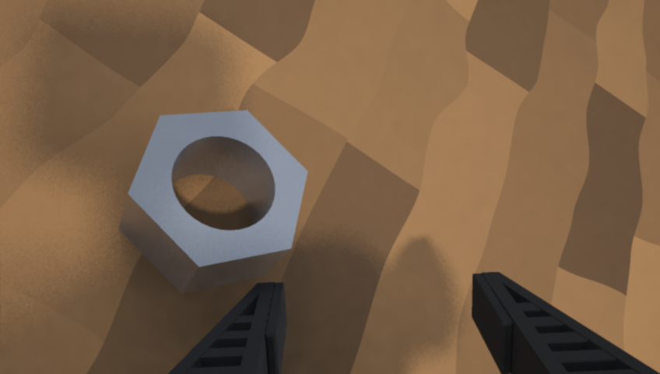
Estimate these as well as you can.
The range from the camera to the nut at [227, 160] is 15 centimetres.
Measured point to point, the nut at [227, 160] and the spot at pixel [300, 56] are 6 centimetres apart.
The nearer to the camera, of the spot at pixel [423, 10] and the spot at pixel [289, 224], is the spot at pixel [289, 224].
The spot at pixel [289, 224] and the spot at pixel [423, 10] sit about 13 centimetres from each other.
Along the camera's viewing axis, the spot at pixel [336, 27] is 20 centimetres out.
